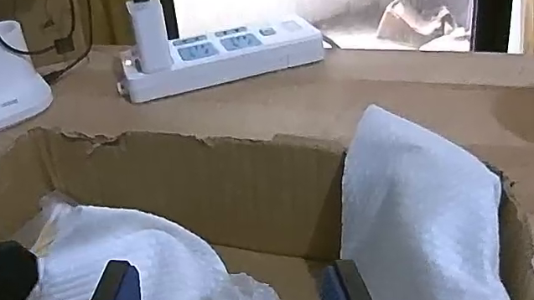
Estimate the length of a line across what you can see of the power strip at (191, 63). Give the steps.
True span: about 19.2 cm
Edge pixels: (119, 80), (320, 33)
Span in the image = sqrt((320 - 119)^2 + (80 - 33)^2) = 206 px
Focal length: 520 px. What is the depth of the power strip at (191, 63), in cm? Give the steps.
Distance = focal length * true span / span in the image = 520 * 19.2 / 206 = 48.5 cm
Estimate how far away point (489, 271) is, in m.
0.160
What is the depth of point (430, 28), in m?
2.247
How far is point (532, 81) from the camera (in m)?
0.404
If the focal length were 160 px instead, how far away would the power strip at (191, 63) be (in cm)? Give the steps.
Distance = focal length * true span / span in the image = 160 * 19.2 / 206 = 14.9 cm
